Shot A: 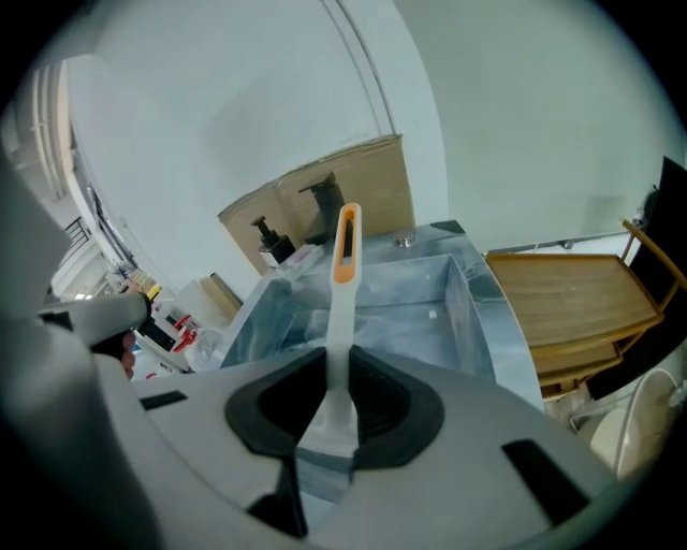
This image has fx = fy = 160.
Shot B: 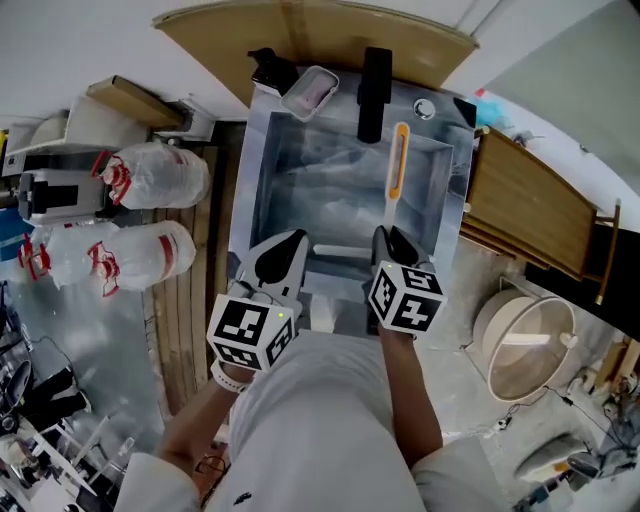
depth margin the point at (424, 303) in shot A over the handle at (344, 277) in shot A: 0.222 meters.
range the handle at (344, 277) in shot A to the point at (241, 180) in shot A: 0.481 meters.
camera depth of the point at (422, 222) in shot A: 0.376 meters.
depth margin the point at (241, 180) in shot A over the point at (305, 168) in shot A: 0.055 meters.
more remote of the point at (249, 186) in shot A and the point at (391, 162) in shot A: The point at (249, 186) in shot A.
